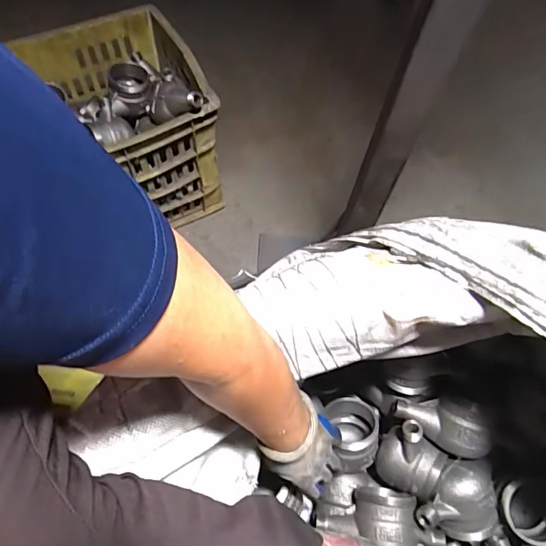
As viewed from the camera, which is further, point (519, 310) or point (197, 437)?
point (197, 437)

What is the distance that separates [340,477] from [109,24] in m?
0.99

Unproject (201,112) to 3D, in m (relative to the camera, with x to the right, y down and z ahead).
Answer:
(-0.130, -0.290, 0.818)

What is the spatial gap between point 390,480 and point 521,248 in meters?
0.37

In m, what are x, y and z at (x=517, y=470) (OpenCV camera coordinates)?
(0.324, 0.262, 0.575)

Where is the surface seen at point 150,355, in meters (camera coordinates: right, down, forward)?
(-0.064, 0.043, 0.228)

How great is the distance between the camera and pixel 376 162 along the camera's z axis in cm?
60.1

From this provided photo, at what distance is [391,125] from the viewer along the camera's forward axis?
54.3 centimetres

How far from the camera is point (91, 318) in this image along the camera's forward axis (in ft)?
0.59

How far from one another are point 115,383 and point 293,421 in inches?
6.61

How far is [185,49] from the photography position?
2.934 ft

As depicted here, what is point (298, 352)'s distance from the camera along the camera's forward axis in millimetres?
411

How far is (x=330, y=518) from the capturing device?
1.864ft

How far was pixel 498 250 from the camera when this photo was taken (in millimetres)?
383

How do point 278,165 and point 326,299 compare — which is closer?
point 326,299

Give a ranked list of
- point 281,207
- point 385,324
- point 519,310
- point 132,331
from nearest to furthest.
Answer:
point 132,331 < point 519,310 < point 385,324 < point 281,207

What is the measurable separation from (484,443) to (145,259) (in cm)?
51.0

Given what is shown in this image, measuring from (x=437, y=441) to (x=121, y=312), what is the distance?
50.7 cm

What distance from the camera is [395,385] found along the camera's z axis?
23.16 inches

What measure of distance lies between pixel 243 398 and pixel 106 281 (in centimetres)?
17.0

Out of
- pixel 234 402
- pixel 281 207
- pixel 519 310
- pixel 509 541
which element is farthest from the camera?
pixel 281 207

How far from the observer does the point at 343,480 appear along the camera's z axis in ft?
2.00

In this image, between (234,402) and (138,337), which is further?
(234,402)
